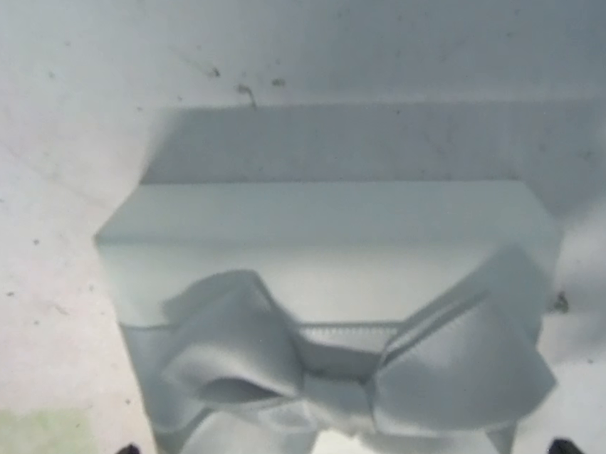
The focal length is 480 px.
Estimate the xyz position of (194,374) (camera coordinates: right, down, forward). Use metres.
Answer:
(-0.017, 0.022, 0.082)

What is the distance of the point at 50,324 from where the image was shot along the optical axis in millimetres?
114

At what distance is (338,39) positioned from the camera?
79 mm

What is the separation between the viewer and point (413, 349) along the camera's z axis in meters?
0.078

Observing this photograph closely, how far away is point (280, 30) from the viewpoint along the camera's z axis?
0.080m

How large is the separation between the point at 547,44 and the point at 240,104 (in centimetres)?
5.4

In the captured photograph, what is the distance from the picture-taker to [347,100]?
8.4 centimetres

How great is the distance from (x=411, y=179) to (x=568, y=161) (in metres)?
0.029

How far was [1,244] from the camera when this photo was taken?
0.345 ft

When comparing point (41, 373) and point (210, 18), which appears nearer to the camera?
point (210, 18)

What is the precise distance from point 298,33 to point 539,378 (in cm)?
6.6

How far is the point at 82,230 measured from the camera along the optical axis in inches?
4.00

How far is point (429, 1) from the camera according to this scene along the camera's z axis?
7.5 centimetres

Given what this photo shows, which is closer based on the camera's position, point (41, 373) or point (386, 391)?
point (386, 391)

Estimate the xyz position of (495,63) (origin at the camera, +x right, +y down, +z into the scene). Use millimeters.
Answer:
(33, -26, 79)
